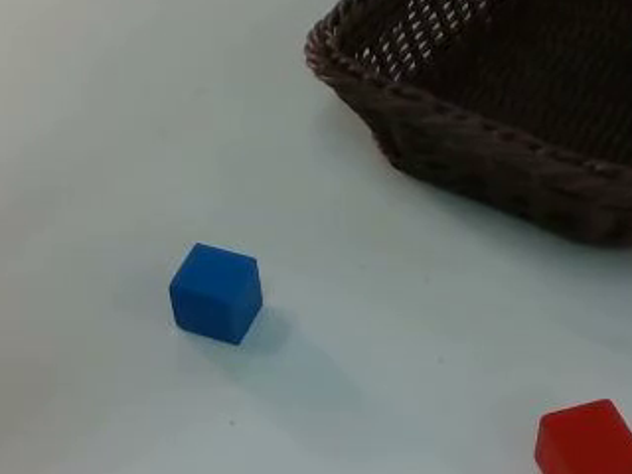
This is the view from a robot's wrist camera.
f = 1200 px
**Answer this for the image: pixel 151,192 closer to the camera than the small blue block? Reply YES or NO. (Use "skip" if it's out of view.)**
NO

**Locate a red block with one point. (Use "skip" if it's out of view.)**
591,455

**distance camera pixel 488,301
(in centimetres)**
Looks like 52.8cm.

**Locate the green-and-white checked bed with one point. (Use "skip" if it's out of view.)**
skip

